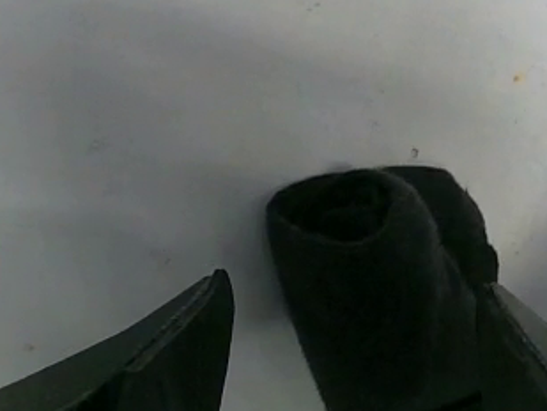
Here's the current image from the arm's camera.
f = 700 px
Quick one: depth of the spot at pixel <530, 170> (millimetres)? Looking through the camera, the spot at pixel <530, 170> is about 221 mm away.
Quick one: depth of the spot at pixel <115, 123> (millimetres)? Looking through the camera, the spot at pixel <115, 123> is about 160 mm away.
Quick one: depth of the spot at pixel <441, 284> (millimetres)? Looking through the camera, the spot at pixel <441, 284> is about 176 mm away.
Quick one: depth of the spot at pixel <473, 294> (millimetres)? Looking through the camera, the spot at pixel <473, 294> is about 193 mm away.
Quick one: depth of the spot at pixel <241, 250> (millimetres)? Looking through the camera, the spot at pixel <241, 250> is about 182 mm away.
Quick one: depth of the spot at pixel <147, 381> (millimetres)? Looking through the camera, the spot at pixel <147, 381> is about 100 mm away.
